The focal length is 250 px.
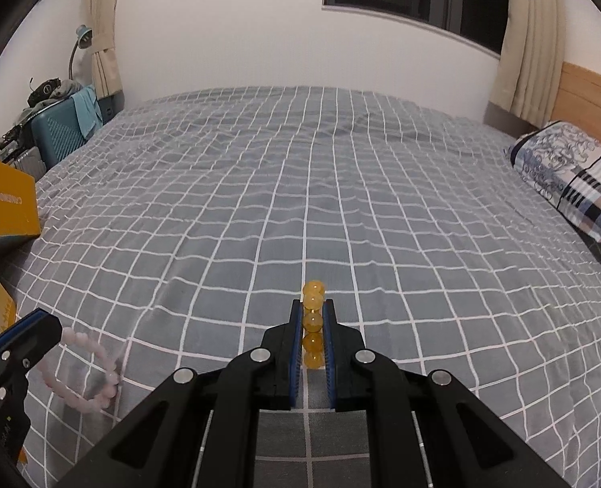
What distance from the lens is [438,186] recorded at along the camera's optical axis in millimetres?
428

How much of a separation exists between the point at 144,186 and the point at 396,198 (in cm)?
45.5

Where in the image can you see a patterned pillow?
(577, 183)

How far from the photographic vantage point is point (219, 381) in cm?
6.5

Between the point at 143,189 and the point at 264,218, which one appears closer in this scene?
the point at 264,218

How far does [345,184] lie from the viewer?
405 mm

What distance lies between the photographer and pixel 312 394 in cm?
15.3

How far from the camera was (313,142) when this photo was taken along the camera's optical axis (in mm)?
556

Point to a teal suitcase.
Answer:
[64, 135]

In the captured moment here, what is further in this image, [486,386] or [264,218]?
[264,218]

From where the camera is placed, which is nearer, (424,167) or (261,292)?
(261,292)

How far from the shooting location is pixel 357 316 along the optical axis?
20.2 centimetres

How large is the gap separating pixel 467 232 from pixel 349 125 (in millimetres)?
470

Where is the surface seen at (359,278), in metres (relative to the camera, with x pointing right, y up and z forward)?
(0.057, -0.034, 0.236)

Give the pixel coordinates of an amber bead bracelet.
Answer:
(312, 321)

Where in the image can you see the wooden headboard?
(589, 99)

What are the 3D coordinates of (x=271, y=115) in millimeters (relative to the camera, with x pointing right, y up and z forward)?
(-93, 385, 672)

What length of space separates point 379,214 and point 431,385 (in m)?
0.30

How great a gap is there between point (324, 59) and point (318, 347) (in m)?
1.00

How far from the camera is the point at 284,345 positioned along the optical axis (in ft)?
0.28

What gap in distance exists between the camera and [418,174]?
46.1cm
